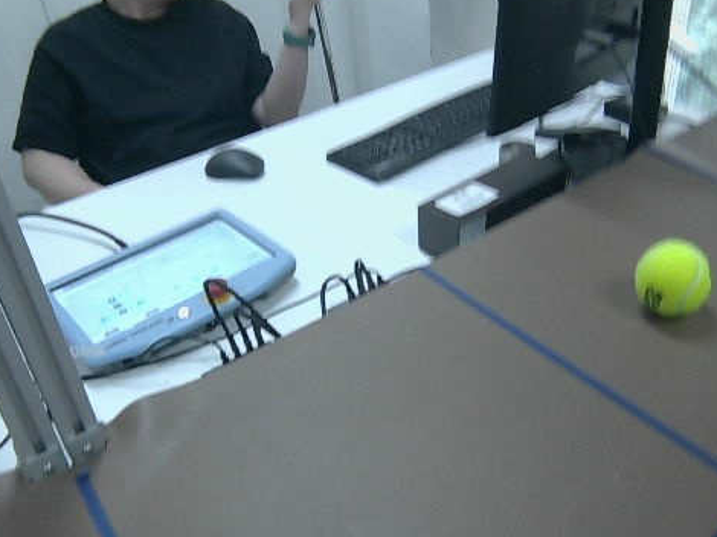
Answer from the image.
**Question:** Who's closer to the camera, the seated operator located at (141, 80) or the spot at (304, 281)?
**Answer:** The spot at (304, 281), it seems.

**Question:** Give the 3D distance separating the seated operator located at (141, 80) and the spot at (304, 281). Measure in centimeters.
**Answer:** About 74.4cm.

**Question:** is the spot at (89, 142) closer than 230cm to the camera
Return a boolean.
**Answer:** true

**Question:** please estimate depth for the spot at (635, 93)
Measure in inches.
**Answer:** That's 41.0in.

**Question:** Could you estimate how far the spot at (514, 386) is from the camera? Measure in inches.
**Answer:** About 23.9in.

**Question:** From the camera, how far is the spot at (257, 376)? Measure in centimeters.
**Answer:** 64.8cm from the camera.

